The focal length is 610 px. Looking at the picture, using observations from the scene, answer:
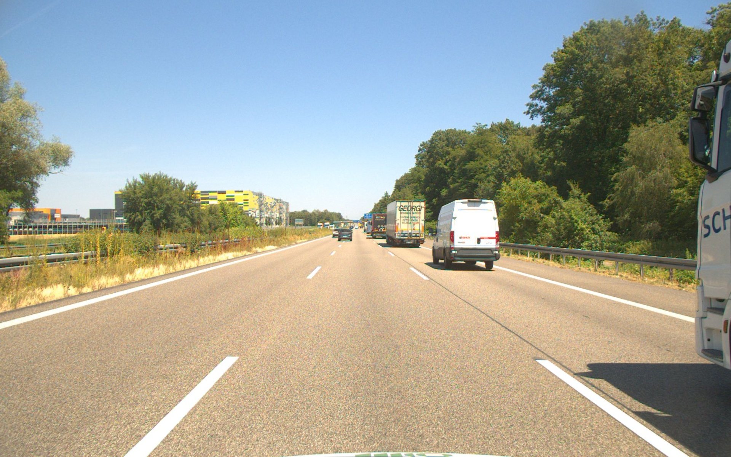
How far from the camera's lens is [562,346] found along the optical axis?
27.4 ft

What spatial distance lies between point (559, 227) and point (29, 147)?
157 ft

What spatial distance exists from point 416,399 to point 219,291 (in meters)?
10.7

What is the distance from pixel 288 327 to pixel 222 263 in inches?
735

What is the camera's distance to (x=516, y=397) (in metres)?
5.81

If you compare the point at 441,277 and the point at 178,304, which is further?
the point at 441,277

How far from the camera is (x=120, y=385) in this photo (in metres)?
6.06

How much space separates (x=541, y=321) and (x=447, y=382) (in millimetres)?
4961

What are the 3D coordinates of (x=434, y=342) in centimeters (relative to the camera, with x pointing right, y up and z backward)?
(88, -156, -857)

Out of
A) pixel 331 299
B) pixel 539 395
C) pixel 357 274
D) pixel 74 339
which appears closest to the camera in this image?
pixel 539 395

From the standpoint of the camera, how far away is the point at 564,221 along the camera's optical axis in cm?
3504

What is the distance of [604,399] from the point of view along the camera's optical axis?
5.74m

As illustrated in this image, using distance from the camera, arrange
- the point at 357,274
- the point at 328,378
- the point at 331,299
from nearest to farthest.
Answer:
the point at 328,378, the point at 331,299, the point at 357,274

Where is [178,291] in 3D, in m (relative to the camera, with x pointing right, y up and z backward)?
(-4.80, -1.57, -15.32)

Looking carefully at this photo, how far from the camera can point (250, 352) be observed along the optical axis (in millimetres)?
7806

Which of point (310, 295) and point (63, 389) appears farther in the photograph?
point (310, 295)

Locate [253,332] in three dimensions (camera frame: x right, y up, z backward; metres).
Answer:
(-1.78, -1.55, -9.28)

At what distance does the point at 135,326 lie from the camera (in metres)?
9.79

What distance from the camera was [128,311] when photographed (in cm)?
1148

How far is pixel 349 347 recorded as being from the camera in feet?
26.9

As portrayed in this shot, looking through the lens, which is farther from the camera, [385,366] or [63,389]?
[385,366]

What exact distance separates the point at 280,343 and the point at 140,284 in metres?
9.85

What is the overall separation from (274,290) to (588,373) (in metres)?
10.2
